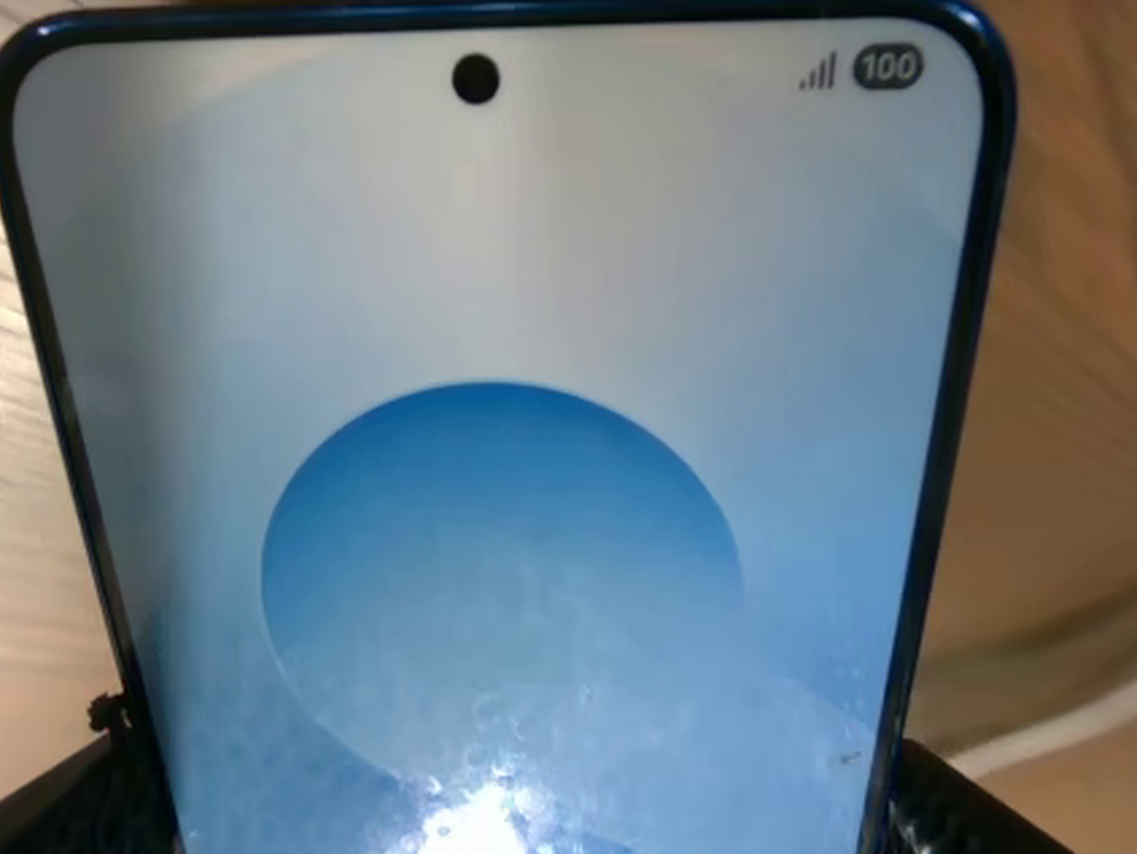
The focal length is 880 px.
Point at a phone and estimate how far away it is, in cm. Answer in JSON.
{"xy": [505, 273], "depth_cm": 6.8}
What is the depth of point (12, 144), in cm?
6.6
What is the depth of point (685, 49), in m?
0.061
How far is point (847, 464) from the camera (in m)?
0.072
